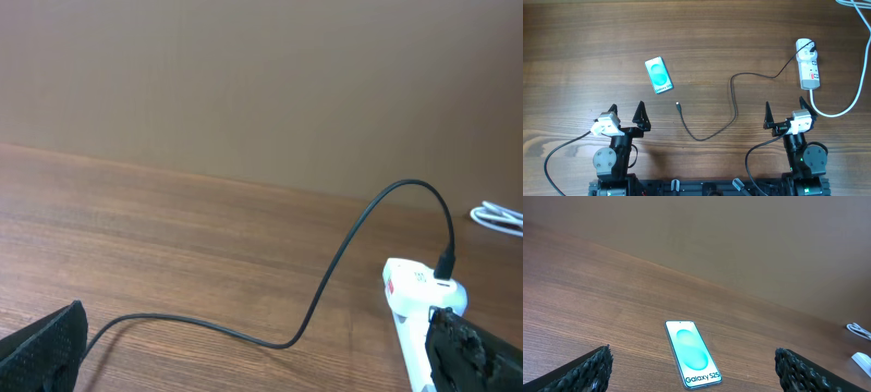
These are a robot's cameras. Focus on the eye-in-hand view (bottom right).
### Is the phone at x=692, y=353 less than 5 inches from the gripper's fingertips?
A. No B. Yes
A

